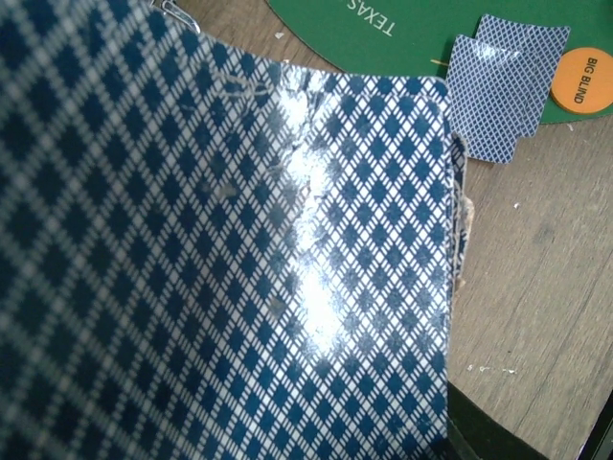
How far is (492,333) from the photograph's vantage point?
0.880 ft

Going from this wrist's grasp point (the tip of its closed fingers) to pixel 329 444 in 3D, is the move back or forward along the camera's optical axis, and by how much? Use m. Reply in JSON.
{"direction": "back", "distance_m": 0.039}

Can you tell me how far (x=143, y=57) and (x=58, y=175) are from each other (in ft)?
0.057

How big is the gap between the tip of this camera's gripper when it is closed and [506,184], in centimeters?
23.9

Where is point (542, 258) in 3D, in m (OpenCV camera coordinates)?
(0.167, 0.018, 0.268)

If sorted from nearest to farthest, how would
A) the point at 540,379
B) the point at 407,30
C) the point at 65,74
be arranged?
1. the point at 65,74
2. the point at 540,379
3. the point at 407,30

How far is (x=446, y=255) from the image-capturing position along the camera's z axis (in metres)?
0.053

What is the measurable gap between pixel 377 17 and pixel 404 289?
0.962ft

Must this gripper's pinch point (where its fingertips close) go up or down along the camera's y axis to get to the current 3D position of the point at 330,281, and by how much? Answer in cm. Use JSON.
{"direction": "up", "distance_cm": 2.8}

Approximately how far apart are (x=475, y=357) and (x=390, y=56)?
0.233 m

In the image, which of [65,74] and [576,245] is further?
[576,245]

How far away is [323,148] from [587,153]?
29.7 cm

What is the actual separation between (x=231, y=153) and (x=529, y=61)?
0.965ft

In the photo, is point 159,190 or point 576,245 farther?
point 576,245

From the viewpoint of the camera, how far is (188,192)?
0.050 m

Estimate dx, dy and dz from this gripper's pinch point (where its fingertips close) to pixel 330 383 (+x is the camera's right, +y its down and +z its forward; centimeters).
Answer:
(0.2, -1.3, -4.1)

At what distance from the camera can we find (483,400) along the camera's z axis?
0.875ft

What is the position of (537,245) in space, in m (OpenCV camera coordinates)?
(0.164, 0.009, 0.269)

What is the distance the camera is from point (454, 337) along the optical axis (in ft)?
0.886

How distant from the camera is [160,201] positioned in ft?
0.157

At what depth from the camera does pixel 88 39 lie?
39mm

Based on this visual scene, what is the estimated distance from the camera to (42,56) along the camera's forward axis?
0.118 ft

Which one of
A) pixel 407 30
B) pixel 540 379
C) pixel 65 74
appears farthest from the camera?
pixel 407 30

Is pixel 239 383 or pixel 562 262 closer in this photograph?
pixel 239 383

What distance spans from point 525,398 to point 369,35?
11.43 inches

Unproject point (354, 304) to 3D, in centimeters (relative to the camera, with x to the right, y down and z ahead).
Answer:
(0.6, 1.0, 5.5)

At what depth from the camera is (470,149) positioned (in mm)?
271
